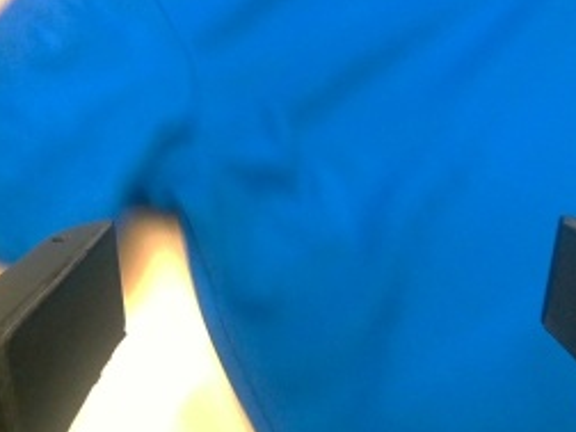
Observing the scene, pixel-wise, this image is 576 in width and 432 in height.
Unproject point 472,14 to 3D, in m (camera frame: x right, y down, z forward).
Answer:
(0.074, -0.081, 0.200)

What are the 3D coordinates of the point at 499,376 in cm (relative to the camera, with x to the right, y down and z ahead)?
(6.0, 4.6, 14.2)

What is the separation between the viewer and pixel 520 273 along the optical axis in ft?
0.510

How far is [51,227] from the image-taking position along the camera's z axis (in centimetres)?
15.7

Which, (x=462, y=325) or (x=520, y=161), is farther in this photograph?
(x=520, y=161)

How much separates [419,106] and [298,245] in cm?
7.1

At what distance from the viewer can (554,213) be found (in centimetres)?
16.4

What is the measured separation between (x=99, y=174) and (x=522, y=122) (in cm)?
14.9

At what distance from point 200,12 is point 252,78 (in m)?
0.039

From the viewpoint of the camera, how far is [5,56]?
187mm

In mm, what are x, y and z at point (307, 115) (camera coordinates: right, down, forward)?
(7, -36, 177)

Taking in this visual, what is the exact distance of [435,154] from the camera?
17.2 centimetres

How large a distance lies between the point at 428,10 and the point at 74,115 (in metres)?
0.143

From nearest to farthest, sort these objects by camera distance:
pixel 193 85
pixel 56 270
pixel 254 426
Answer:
1. pixel 56 270
2. pixel 254 426
3. pixel 193 85

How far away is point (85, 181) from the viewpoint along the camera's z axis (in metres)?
0.162

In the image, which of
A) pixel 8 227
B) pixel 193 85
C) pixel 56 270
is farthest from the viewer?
pixel 193 85

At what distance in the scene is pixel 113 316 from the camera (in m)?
0.091

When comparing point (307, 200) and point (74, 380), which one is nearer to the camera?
point (74, 380)

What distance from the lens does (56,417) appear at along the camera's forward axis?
0.232 feet

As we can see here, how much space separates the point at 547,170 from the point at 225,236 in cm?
11.2

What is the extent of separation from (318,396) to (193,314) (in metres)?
0.043

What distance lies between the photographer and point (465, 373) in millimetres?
142

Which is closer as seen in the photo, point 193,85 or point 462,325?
point 462,325
